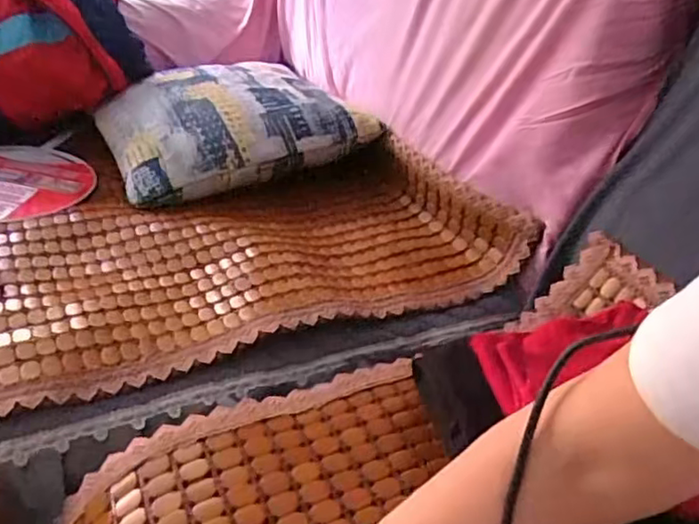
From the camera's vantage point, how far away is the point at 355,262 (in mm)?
851

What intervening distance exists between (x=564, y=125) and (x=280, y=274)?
15.36 inches

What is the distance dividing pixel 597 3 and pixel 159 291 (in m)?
0.60

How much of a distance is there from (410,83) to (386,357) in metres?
0.48

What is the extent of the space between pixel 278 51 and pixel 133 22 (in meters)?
0.29

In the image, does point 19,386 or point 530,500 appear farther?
point 19,386

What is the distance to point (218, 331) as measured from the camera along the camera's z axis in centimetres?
67.7

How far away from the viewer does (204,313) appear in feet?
2.32

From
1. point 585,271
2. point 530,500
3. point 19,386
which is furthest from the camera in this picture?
point 585,271

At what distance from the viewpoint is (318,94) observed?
3.465 ft

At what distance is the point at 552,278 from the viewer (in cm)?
82.6

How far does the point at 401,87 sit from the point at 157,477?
73.0 centimetres

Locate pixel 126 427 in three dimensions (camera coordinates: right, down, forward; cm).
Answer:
(-21.8, 16.0, 60.7)

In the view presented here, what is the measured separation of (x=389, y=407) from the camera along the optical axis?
61.3 cm

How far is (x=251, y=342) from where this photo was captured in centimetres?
66.7

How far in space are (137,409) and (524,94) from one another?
0.59 meters

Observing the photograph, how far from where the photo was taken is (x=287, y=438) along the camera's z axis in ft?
1.85

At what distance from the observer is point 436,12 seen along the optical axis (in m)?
0.91

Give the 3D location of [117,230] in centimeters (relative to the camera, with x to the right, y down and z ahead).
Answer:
(-31.1, -4.3, 81.8)

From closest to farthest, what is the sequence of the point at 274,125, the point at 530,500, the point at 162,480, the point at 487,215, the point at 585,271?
the point at 530,500, the point at 162,480, the point at 585,271, the point at 487,215, the point at 274,125

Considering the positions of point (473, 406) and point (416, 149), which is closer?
point (473, 406)

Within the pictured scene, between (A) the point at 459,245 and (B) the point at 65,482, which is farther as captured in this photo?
(A) the point at 459,245

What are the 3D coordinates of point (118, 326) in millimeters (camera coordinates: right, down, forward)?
(-252, 69, 671)
